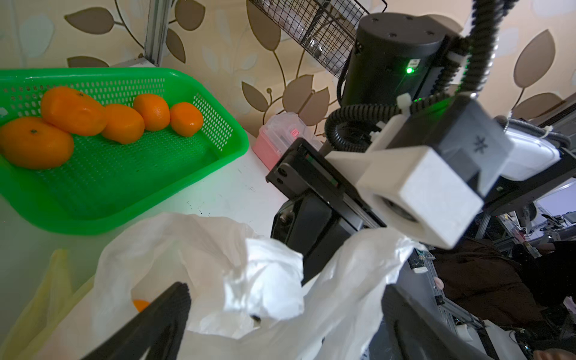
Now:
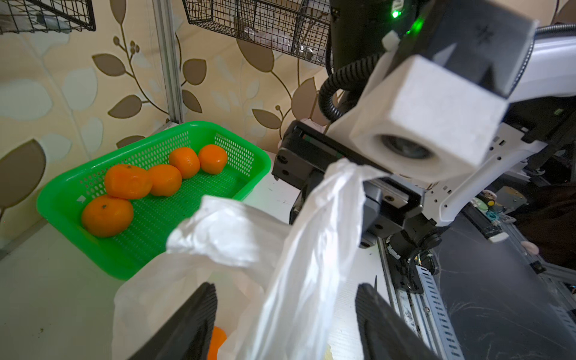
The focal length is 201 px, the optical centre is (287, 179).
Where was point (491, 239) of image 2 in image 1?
[414, 270]
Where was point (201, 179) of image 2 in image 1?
[166, 137]
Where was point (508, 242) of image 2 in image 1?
[425, 275]
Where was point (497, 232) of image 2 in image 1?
[420, 265]
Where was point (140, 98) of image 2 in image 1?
[113, 16]
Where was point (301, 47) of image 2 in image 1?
[313, 41]
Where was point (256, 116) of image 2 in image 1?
[244, 90]
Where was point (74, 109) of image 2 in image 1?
out of view
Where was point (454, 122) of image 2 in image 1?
moved
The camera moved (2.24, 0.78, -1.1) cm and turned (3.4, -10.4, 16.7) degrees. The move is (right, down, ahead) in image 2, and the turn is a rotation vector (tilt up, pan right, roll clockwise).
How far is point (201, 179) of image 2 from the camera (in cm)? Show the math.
Same point in image 1: (166, 137)
Lens distortion: small
Corrected for the turn = (166, 137) rotated by (-3.4, 10.4, -16.7) degrees = (207, 180)
Shift in x = 207 - 201 = 6 px, too small to triangulate
Depth by eye ≈ 53.7 cm
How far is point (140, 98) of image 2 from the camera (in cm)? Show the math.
Same point in image 1: (113, 16)
Lens distortion: small, but non-square pixels can throw off triangulation
Depth by eye ≈ 57.0 cm
